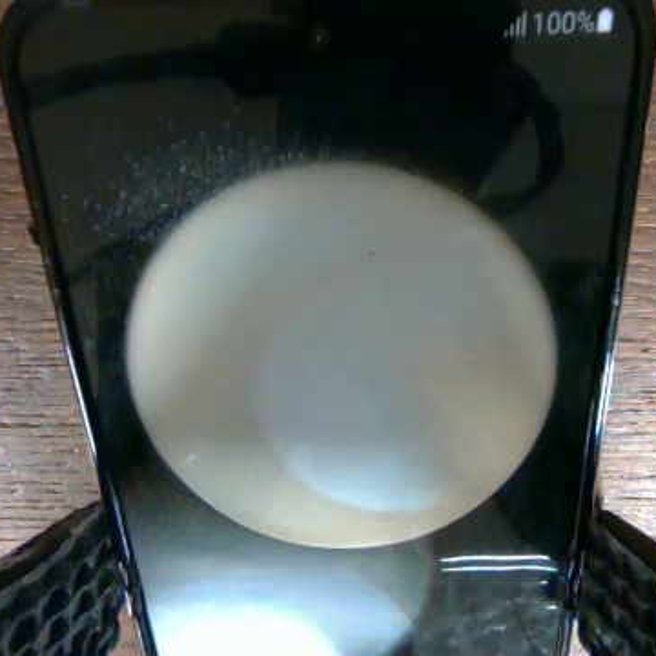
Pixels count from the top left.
How far apart sideways are the gripper tips and the phone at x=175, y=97, and in what direction? left by 0.8 inches
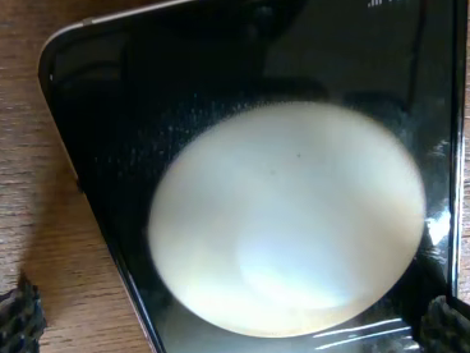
How far apart sideways are the gripper tips and the phone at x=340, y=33, and in what direction? right by 0.7 inches
